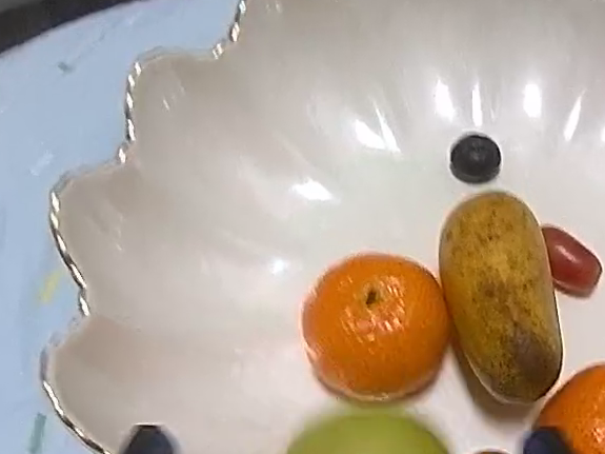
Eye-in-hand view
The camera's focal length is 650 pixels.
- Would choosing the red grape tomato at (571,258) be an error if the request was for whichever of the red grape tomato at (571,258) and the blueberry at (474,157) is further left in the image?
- Yes.
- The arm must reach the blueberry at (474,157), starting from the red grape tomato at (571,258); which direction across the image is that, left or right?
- Left.
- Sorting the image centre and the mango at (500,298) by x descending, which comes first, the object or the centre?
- The object.
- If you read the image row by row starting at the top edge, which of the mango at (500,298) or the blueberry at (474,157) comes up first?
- The blueberry.
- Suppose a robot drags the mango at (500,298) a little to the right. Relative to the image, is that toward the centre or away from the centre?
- Away from the centre.
